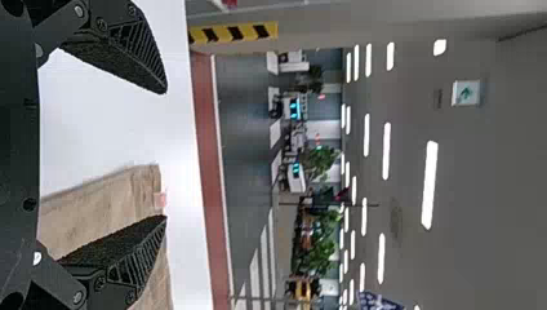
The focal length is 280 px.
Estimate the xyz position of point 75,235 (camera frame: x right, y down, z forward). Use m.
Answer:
(-0.201, 0.083, 0.280)

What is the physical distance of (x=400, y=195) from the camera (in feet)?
17.843

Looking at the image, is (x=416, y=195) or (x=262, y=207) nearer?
(x=416, y=195)

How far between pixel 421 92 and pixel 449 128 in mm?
1137

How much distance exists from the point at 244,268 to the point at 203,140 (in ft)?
7.686

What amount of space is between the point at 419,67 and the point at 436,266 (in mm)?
2960

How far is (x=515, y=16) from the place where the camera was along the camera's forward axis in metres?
1.770

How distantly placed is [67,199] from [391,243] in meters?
6.678

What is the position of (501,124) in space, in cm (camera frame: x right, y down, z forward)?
(203.8, -26.2, 247.6)

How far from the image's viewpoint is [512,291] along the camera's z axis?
2.367 meters

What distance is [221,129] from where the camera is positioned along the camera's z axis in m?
3.205

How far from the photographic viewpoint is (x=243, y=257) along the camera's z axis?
4.089 meters

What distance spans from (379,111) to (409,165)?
2.375 meters

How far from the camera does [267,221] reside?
6.085m

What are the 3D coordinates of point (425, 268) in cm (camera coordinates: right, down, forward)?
(230.9, 174.0, 422.4)

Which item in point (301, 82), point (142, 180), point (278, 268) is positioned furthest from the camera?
point (301, 82)

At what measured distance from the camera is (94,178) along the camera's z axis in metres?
0.308

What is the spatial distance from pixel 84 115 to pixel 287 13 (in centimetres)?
190.9

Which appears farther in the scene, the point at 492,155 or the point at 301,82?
the point at 301,82

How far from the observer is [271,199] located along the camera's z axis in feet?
21.920

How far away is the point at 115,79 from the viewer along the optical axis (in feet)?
1.124

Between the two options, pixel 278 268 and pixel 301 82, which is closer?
pixel 278 268

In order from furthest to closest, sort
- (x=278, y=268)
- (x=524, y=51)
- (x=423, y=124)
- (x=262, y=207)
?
(x=278, y=268), (x=262, y=207), (x=423, y=124), (x=524, y=51)
